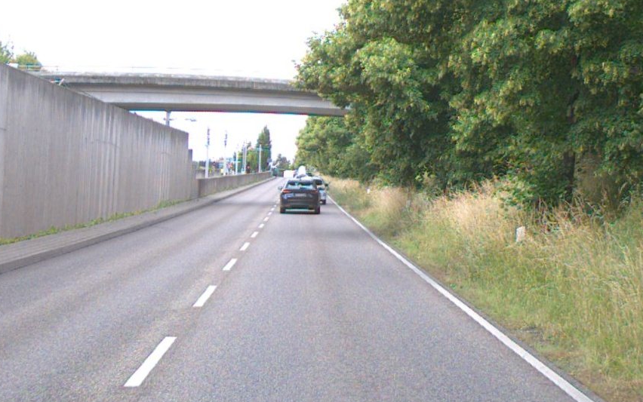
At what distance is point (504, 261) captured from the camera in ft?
58.9

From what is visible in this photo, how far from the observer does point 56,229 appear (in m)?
28.4

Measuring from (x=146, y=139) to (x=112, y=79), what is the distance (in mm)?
20562

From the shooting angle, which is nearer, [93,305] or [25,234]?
[93,305]

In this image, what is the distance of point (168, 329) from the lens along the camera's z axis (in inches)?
509

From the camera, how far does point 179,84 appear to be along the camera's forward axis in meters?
64.5

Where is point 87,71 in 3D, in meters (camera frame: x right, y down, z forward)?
(-12.60, -6.65, 65.64)

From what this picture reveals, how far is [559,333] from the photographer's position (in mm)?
13062

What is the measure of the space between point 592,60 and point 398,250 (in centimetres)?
934

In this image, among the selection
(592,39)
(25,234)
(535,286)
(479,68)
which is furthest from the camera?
(25,234)

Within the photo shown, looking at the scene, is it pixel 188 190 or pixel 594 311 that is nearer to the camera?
pixel 594 311

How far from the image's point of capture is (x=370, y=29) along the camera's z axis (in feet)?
71.5

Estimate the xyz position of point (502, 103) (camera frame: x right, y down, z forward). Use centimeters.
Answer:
(291, -150, 1961)

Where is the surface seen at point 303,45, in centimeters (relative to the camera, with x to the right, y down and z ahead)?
(-52, -427, 3499)

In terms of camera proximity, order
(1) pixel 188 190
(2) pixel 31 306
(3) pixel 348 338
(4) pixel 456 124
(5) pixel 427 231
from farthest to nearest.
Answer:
(1) pixel 188 190 → (4) pixel 456 124 → (5) pixel 427 231 → (2) pixel 31 306 → (3) pixel 348 338

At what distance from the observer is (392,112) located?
33.7 m

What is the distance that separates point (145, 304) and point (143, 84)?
1972 inches

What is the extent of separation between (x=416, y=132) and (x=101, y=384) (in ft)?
80.1

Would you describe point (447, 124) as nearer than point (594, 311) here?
No

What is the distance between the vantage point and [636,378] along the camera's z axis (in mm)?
9959

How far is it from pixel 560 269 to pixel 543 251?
447 millimetres

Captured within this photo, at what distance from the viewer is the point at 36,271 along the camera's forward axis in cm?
1995

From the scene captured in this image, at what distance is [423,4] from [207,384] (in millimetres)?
12529
